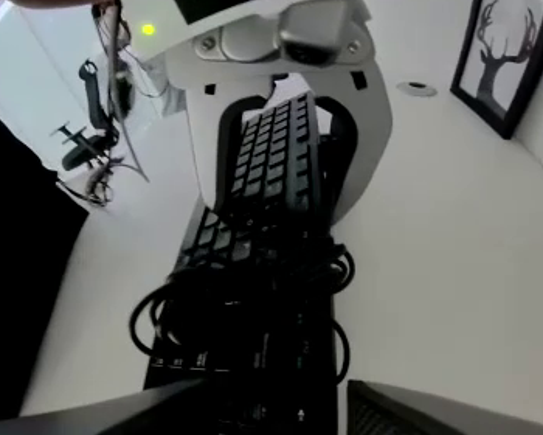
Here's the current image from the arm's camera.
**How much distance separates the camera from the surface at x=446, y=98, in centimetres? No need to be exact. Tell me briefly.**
The camera sees the surface at x=446, y=98 at a depth of 36 cm.

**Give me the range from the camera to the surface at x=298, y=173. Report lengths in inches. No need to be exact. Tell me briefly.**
Seen from the camera, the surface at x=298, y=173 lies at a depth of 7 in.

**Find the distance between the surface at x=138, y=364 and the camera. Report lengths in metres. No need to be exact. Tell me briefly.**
The surface at x=138, y=364 sits 0.15 m from the camera.

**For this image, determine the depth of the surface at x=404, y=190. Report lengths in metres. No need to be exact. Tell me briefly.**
The z-distance from the camera to the surface at x=404, y=190 is 0.22 m.

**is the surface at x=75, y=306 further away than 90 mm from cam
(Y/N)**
Y.

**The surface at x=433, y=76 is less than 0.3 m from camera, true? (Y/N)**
N.

